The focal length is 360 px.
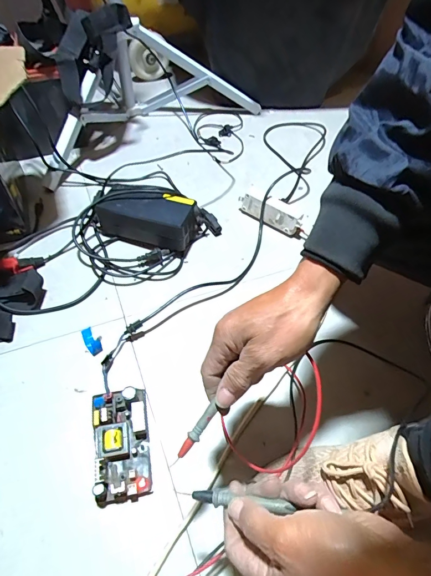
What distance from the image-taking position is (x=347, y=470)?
0.372 meters

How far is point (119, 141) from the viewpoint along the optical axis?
0.822 m

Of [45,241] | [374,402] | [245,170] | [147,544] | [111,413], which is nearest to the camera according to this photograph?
[147,544]

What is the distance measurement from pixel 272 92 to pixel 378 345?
0.674 m

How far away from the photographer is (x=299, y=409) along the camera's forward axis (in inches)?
19.12

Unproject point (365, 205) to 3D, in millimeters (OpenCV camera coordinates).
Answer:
(121, -66, 292)

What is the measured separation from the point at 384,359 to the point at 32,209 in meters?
0.673

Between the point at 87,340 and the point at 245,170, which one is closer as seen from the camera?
the point at 87,340

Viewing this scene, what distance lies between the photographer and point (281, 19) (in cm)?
76.0

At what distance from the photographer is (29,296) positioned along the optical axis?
1.844 ft

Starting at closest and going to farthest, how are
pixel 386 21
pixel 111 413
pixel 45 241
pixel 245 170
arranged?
pixel 111 413
pixel 45 241
pixel 245 170
pixel 386 21

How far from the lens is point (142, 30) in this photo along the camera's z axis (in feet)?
2.440

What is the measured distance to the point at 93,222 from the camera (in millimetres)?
659

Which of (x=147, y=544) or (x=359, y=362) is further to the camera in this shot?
(x=359, y=362)

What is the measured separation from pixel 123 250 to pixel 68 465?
0.353 m

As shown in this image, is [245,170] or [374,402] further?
[245,170]

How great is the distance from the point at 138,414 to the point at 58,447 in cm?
11.0

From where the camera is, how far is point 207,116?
0.900 m

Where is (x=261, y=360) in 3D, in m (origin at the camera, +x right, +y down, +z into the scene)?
(0.038, 0.061, 0.302)

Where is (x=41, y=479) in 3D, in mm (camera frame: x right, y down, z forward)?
(-211, 231, 438)

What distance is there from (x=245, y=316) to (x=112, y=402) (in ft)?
0.853

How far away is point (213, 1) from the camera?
2.412 ft

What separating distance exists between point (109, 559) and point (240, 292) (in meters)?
0.401
